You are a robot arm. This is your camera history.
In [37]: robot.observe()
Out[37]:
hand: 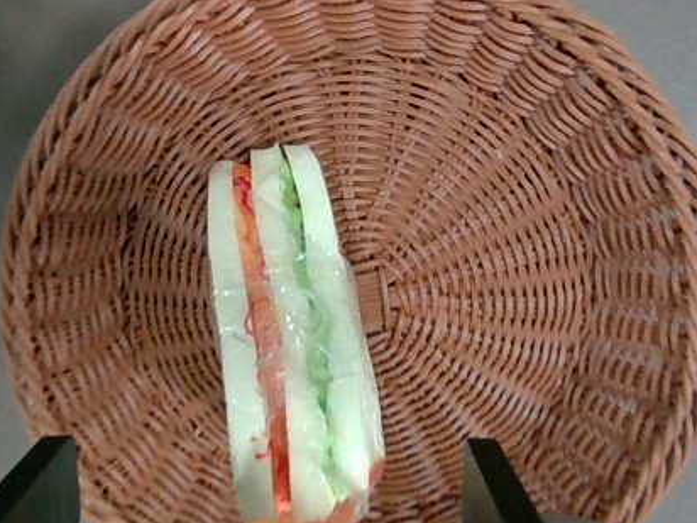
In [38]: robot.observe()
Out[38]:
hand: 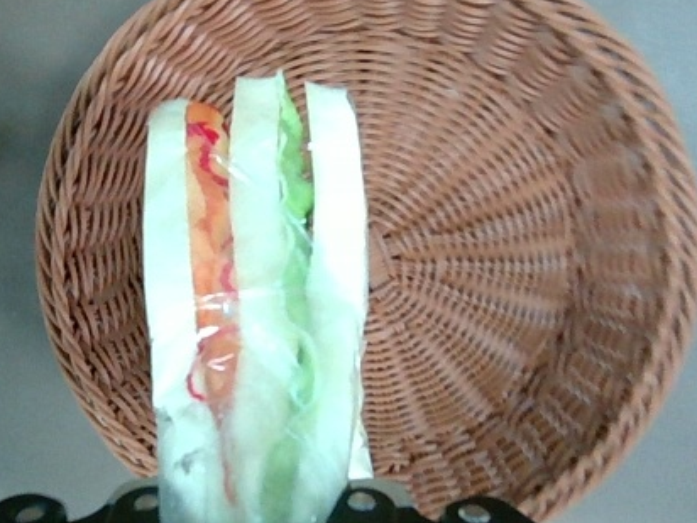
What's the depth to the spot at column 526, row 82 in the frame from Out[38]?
Approximately 298 millimetres.

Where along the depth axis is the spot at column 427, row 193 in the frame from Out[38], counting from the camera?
It's about 316 millimetres away.

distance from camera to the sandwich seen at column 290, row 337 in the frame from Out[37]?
Approximately 227 millimetres.

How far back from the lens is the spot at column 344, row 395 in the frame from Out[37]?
About 217 millimetres.

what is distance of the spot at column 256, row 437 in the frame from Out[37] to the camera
I'd estimate 212 millimetres.

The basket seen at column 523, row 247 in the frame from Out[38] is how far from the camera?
Maybe 320 millimetres.

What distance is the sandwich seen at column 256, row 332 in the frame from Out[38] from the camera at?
I'd estimate 119 millimetres.

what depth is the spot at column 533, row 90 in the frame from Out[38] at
Roughly 298 millimetres.

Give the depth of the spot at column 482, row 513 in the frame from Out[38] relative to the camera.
The camera is 113 millimetres from the spot at column 482, row 513 in the frame from Out[38].

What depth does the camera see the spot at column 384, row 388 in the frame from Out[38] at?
345 millimetres from the camera.

